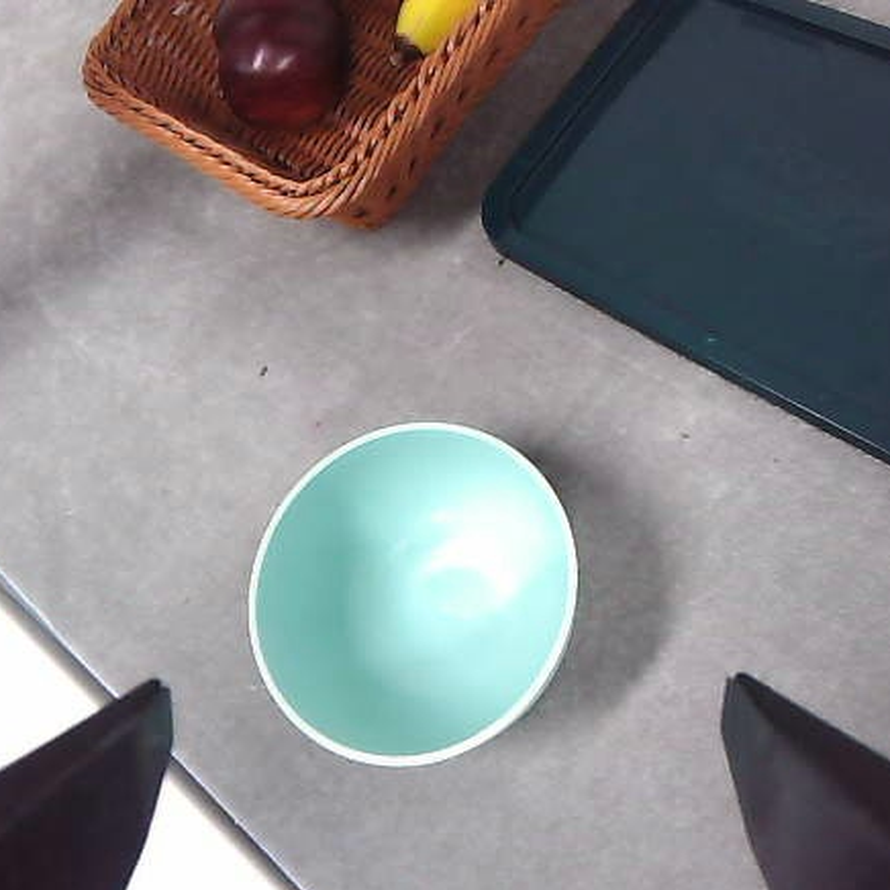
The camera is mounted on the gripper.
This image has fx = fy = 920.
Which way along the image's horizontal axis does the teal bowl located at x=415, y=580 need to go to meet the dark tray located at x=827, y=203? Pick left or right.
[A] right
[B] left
A
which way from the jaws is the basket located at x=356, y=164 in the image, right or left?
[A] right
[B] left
B
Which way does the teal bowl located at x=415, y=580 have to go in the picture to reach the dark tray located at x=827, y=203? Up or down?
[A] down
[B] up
B
